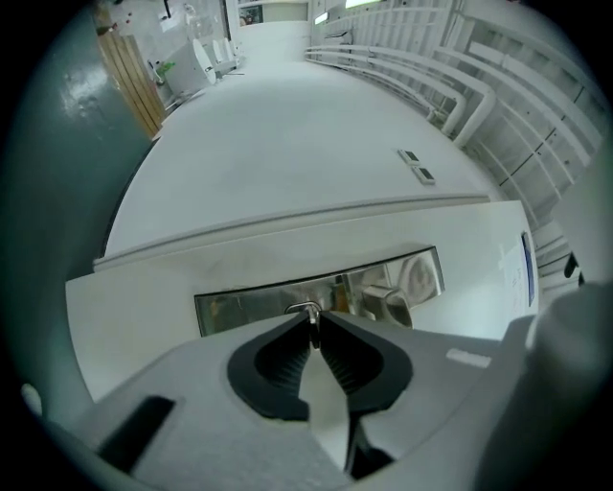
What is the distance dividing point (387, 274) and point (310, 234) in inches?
3.87

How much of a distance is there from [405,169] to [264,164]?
1.686ft

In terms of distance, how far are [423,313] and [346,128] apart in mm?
735

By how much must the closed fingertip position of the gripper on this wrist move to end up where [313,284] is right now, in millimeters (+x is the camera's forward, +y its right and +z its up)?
(34, -3, 12)

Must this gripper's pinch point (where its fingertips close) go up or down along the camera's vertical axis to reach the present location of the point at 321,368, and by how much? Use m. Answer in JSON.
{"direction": "down", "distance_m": 0.086}

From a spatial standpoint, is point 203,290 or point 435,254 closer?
point 203,290

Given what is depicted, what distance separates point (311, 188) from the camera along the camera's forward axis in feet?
1.289

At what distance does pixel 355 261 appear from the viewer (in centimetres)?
15.6

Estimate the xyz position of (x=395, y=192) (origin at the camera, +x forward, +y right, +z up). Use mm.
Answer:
(404, 272, 163)

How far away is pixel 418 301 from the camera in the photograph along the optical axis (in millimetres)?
149

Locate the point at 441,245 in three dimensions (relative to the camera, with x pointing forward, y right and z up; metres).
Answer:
(0.175, 0.201, -0.003)

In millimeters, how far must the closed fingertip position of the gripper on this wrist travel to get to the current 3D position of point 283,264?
62

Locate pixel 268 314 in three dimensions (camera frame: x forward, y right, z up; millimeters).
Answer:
(135, -41, -71)

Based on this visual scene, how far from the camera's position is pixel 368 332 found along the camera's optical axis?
0.069 meters

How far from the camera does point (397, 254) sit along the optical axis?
16.2cm

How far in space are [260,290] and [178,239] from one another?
367 millimetres

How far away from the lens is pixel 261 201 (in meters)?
0.372

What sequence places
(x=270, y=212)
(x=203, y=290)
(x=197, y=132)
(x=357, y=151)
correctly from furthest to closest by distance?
(x=197, y=132) > (x=357, y=151) > (x=270, y=212) > (x=203, y=290)

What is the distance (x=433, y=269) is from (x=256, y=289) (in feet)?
0.723

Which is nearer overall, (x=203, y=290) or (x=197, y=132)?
(x=203, y=290)

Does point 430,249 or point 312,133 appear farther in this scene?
point 312,133

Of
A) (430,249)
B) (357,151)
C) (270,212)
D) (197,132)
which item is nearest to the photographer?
(430,249)

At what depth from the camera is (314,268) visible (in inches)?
5.93

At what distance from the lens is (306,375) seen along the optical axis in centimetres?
12.7

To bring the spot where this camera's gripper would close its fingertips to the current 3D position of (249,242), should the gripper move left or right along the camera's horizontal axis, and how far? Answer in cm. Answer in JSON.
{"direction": "left", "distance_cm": 7.5}

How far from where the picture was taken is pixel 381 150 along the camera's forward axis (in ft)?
1.607

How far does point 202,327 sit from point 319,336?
0.133 metres
